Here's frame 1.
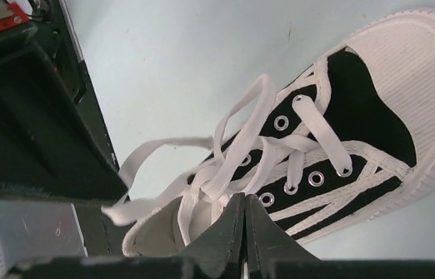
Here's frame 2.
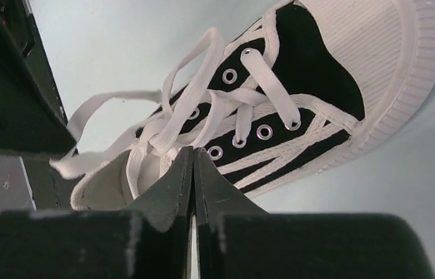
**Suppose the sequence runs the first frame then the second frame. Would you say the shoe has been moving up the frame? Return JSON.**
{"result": "yes"}

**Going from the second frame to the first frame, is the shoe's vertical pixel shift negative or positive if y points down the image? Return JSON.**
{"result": "positive"}

